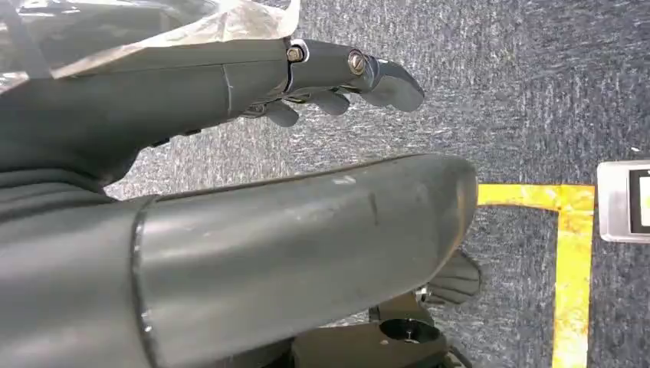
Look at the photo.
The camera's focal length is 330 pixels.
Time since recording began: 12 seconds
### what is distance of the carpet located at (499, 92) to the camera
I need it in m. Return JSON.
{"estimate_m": 0.575}

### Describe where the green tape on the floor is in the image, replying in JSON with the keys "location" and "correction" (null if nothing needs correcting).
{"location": "right side", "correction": "The tape is yellow, not green."}

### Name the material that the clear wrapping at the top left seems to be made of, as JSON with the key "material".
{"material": "plastic"}

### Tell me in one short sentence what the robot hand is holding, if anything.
The robot hand doesn't appear to be holding anything.

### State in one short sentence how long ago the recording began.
The recording began 12 seconds ago.

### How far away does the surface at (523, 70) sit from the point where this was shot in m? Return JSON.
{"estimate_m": 0.560}

